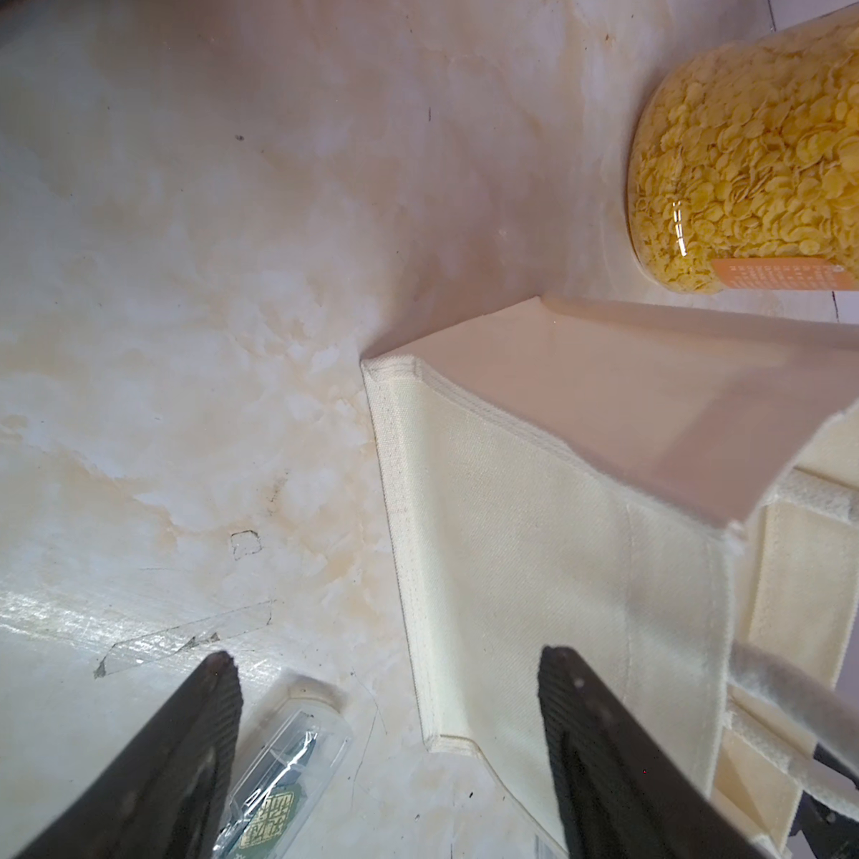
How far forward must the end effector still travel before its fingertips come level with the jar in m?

0.179 meters

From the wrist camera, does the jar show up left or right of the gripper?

right

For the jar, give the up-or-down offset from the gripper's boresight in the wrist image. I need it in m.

up: 0.085 meters

